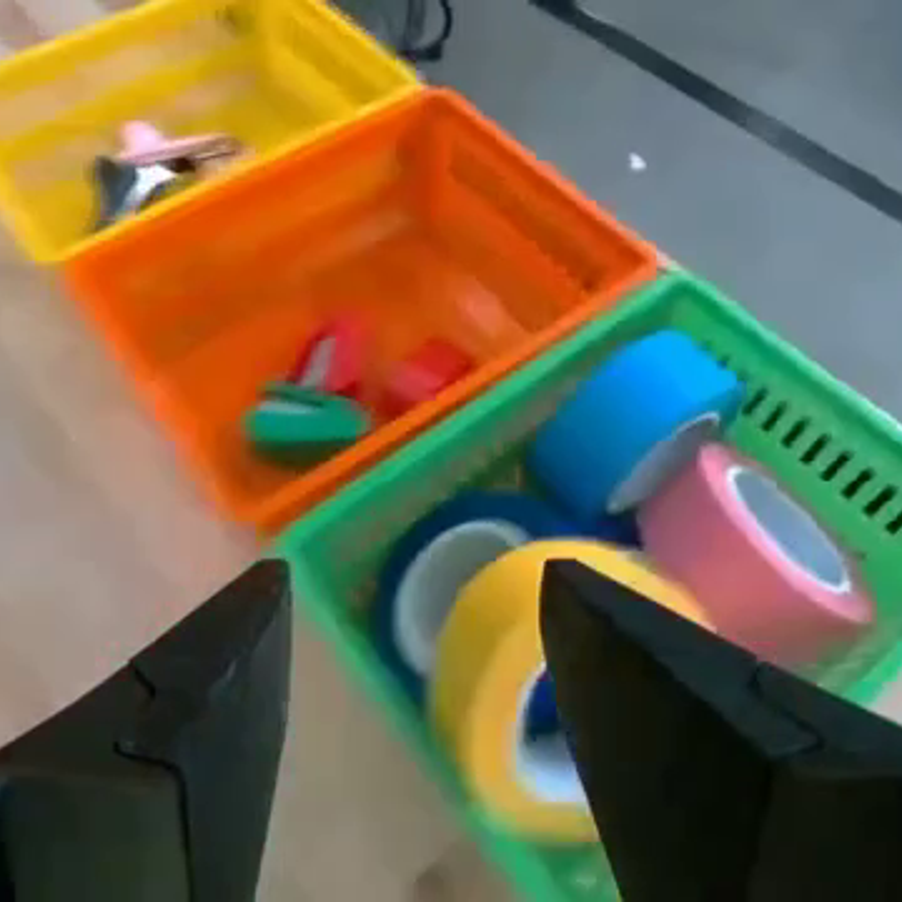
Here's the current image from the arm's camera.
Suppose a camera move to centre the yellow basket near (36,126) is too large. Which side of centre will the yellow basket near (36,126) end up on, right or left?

Right.

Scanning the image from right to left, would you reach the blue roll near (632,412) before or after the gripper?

Before.

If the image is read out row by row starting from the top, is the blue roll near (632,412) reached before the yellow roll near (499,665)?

Yes.

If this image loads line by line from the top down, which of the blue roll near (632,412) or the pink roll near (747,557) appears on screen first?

The blue roll.

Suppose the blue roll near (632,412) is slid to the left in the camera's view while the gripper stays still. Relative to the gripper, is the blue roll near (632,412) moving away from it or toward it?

Toward it.

